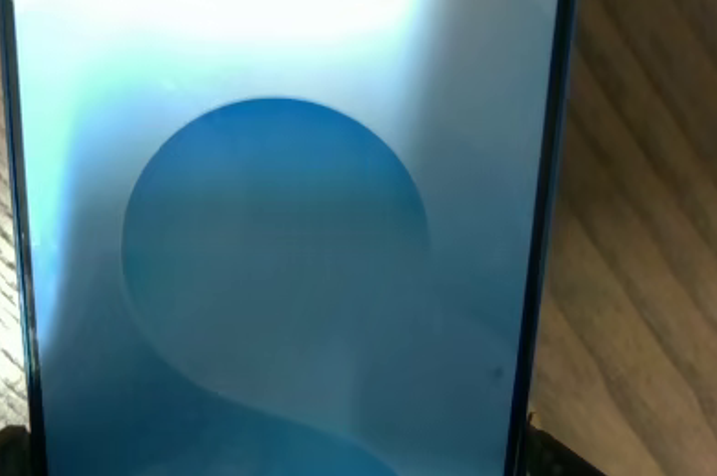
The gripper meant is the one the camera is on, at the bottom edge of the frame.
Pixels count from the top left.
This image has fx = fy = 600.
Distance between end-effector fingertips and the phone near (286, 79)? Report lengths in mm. Something like 59 millimetres.
